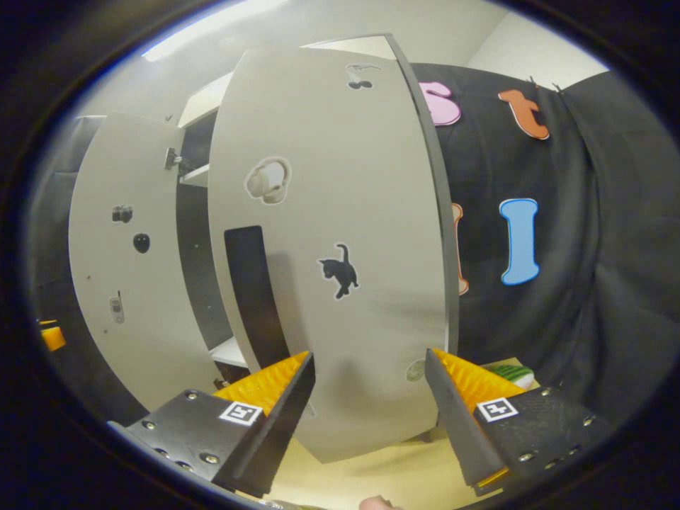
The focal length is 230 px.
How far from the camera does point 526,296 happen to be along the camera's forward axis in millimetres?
574

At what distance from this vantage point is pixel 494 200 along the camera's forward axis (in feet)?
1.830

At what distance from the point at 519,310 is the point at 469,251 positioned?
329 mm

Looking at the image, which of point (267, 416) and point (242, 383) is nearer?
point (267, 416)

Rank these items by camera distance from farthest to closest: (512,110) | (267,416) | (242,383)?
(512,110)
(242,383)
(267,416)

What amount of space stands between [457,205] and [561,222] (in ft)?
1.396

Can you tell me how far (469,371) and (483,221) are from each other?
2.079 ft

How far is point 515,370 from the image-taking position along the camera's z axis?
40.5 centimetres

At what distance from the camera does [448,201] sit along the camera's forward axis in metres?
0.239

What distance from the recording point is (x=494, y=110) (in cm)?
49.5

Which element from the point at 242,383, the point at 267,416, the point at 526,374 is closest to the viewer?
the point at 267,416

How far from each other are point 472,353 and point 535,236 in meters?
0.520

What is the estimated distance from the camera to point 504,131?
503mm

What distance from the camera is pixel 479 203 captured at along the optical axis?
0.571 meters

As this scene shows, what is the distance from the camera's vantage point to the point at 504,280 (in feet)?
1.931

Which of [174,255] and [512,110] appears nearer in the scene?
[174,255]

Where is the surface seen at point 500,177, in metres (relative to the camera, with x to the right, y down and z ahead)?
(0.488, -0.283, 0.540)

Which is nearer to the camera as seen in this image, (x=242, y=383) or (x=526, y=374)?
(x=242, y=383)

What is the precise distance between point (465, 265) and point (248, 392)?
0.673 meters

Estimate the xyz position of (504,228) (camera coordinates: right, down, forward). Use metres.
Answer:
(0.504, -0.098, 0.565)

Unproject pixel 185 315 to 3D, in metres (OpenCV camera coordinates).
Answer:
(-0.334, 0.140, 0.388)

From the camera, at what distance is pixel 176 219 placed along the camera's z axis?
1.336 ft

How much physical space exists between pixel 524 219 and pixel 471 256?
24.3 centimetres
